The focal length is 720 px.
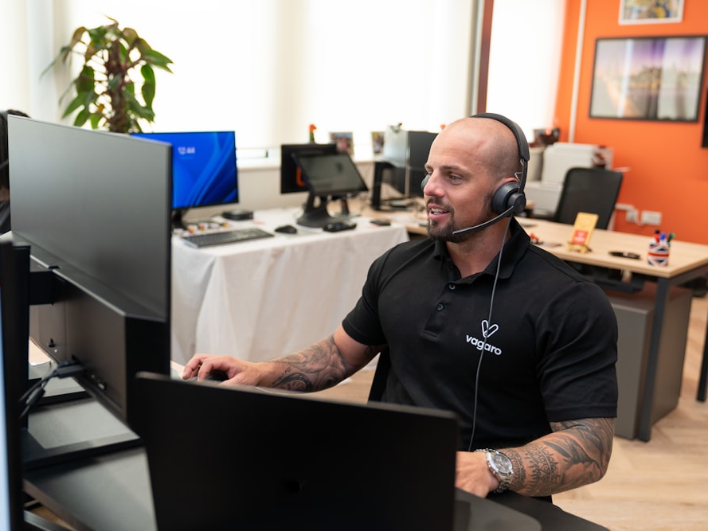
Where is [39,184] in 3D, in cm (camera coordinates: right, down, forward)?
(-52, -13, 117)

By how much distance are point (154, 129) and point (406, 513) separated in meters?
3.63

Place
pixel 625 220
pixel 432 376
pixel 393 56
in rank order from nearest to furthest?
pixel 432 376 < pixel 393 56 < pixel 625 220

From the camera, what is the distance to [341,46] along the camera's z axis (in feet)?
15.9

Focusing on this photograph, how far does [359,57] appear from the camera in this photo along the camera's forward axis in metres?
4.98

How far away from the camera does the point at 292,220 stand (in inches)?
154

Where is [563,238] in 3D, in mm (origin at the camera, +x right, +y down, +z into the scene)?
(1051, -136, 3630)

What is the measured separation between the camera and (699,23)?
552 cm

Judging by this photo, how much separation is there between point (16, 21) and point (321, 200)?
1.71 metres

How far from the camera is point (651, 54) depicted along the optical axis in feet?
19.0

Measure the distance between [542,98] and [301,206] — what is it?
3.04 meters

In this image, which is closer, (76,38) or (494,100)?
(76,38)

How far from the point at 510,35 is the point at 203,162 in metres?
3.55

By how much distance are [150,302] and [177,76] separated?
3402 millimetres

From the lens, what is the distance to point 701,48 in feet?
18.0

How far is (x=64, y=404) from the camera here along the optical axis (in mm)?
1372

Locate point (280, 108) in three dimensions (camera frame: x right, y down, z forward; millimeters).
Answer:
(-468, -1001, 4577)

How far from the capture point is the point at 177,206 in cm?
340

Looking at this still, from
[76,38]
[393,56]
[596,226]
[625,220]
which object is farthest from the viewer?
[625,220]

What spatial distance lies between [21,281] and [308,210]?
9.04 feet

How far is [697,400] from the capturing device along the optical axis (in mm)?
3612

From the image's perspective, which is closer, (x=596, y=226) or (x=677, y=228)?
(x=596, y=226)

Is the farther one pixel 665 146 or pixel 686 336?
pixel 665 146
